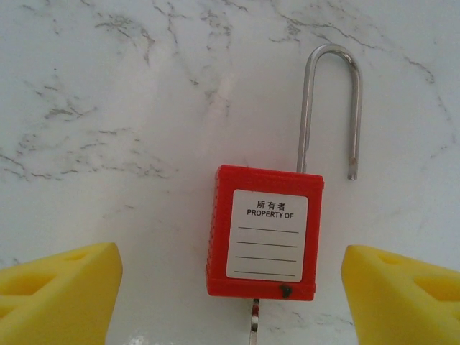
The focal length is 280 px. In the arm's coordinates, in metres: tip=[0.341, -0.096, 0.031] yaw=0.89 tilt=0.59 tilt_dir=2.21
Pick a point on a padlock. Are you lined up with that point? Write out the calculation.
Padlock: at (262, 253)
Going straight down, the gripper lands at: (231, 258)
Error right in the image ≈ 0.012 m
Error up in the image ≈ 0.002 m
Image right, in the arm's axes = (cos(yaw), sin(yaw)) = (cos(0.89), sin(0.89)) = (0.629, 0.777)
Image up, in the arm's axes = (-sin(yaw), cos(yaw)) = (-0.777, 0.629)
Move = error right × image right + error up × image up = 0.012 × (0.629, 0.777) + 0.002 × (-0.777, 0.629) = (0.006, 0.011) m
Target = tip + move = (0.341, -0.096) + (0.006, 0.011) = (0.347, -0.085) m
Length of the move = √(0.006² + 0.011²) = 0.013 m
Lined up (within 0.02 m)? 0.013 < 0.02, so yes
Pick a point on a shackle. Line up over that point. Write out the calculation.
Shackle: at (336, 49)
Going straight down, the gripper lands at: (231, 258)
Error right in the image ≈ 0.050 m
Error up in the image ≈ 0.087 m
Image right, in the arm's axes = (cos(yaw), sin(yaw)) = (cos(0.89), sin(0.89)) = (0.629, 0.777)
Image up, in the arm's axes = (-sin(yaw), cos(yaw)) = (-0.777, 0.629)
Move = error right × image right + error up × image up = 0.050 × (0.629, 0.777) + 0.087 × (-0.777, 0.629) = (-0.036, 0.094) m
Target = tip + move = (0.341, -0.096) + (-0.036, 0.094) = (0.305, -0.002) m
Length of the move = √((-0.036)² + 0.094²) = 0.101 m
Lined up to begin with (within 0.02 m)? 0.101 ≥ 0.02, so no
